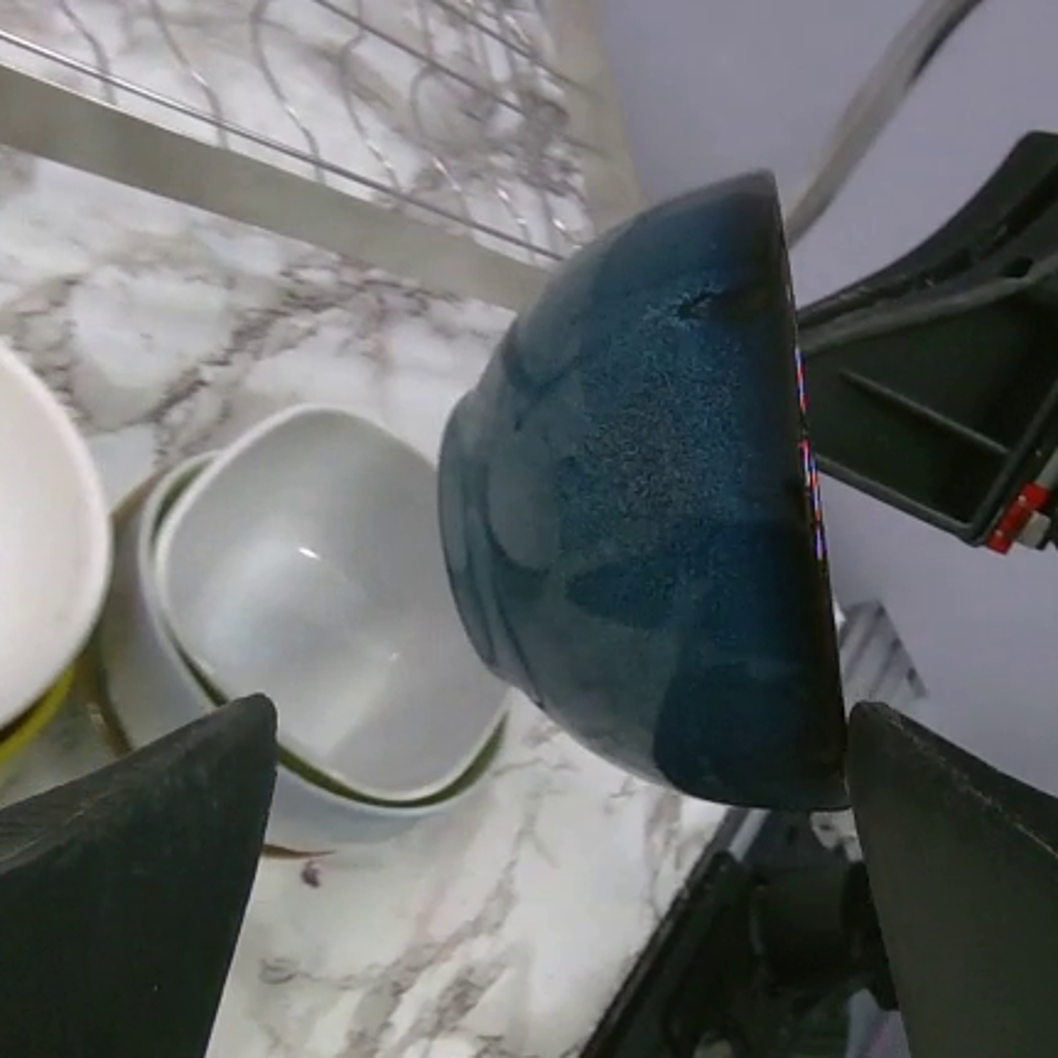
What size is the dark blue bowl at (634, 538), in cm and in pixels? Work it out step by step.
True size ≈ 8.9 cm
Edge pixels: (596, 244), (662, 780)
Size in the image = sqrt((662 - 596)^2 + (780 - 244)^2) = 540 px
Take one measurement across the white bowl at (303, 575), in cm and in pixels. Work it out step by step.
True size ≈ 10.3 cm
Edge pixels: (203, 473), (497, 723)
Size in the image = sqrt((497 - 203)^2 + (723 - 473)^2) = 386 px
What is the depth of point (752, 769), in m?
0.147
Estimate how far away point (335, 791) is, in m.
0.232
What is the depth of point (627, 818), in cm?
46.8
